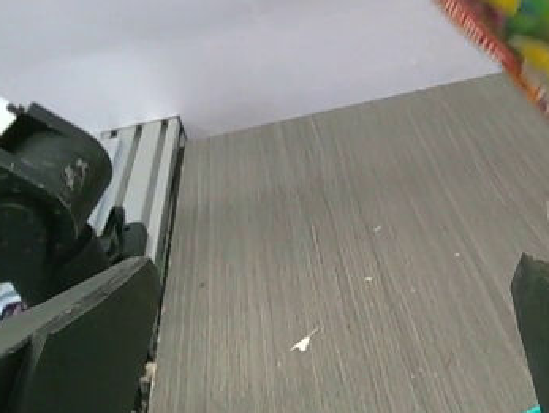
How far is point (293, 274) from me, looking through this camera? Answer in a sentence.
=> Point (293, 274) sits 18.1 inches from the camera.
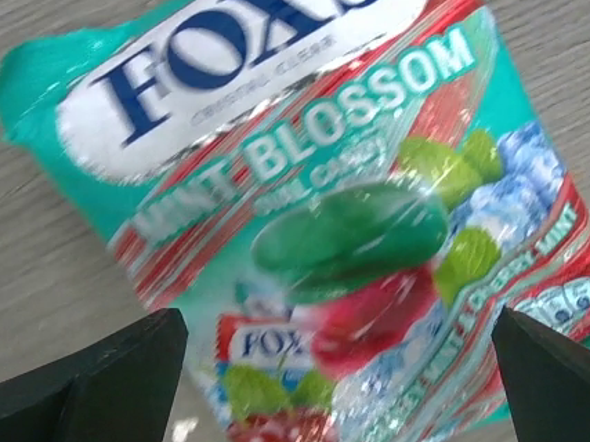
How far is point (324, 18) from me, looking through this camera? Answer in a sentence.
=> Point (324, 18) sits 5.1 inches from the camera.
